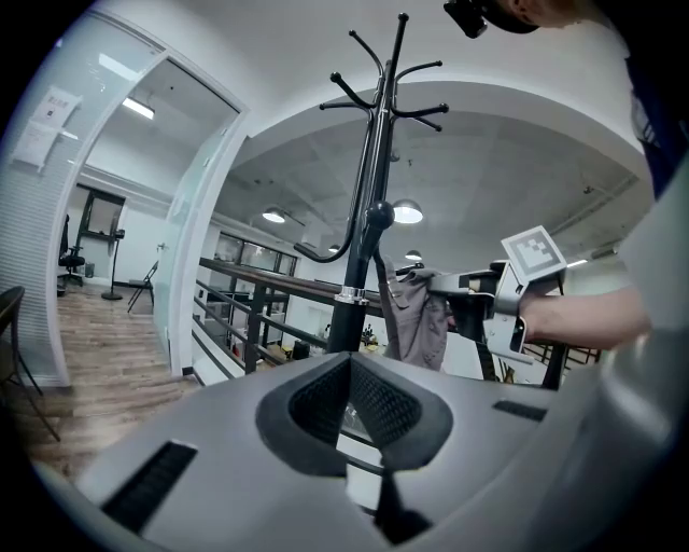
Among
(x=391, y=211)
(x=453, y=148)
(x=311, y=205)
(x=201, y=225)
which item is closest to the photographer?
(x=391, y=211)

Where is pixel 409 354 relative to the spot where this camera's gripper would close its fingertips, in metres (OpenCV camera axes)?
(0.087, 0.066, 0.111)

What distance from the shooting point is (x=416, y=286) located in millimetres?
255

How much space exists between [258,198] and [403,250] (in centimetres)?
469.6

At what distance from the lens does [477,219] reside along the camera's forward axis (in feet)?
11.057

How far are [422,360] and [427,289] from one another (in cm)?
11.3

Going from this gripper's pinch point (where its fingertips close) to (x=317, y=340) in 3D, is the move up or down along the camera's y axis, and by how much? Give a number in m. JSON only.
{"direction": "down", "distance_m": 0.215}

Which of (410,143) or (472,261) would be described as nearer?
(410,143)

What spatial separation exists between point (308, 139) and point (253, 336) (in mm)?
2941

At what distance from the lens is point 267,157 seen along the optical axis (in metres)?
2.623

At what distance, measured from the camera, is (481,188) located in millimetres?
2394

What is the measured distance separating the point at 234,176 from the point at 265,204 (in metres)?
1.123

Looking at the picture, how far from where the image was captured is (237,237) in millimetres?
4155

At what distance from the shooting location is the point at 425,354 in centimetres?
22.3

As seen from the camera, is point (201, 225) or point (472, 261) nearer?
point (201, 225)

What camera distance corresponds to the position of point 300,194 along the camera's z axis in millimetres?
3777

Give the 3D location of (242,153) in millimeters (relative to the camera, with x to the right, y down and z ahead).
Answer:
(-1080, -1268, 1296)

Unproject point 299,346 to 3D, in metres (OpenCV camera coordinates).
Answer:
(-1.724, 2.683, 5.649)

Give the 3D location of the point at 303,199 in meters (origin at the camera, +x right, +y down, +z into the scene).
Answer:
(-1.107, -1.924, 3.893)

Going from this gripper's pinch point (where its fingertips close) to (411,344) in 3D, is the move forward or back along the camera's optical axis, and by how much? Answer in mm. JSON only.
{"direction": "forward", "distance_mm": 116}

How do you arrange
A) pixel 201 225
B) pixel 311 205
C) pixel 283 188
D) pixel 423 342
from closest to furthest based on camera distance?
pixel 423 342 → pixel 201 225 → pixel 283 188 → pixel 311 205

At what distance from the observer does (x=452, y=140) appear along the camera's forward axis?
172.5 centimetres

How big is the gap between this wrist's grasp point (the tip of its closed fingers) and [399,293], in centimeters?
15.6

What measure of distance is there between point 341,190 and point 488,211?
3.523 metres

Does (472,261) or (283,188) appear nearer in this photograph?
(283,188)

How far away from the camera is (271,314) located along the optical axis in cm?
547.6

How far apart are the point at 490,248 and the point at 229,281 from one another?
764.9cm
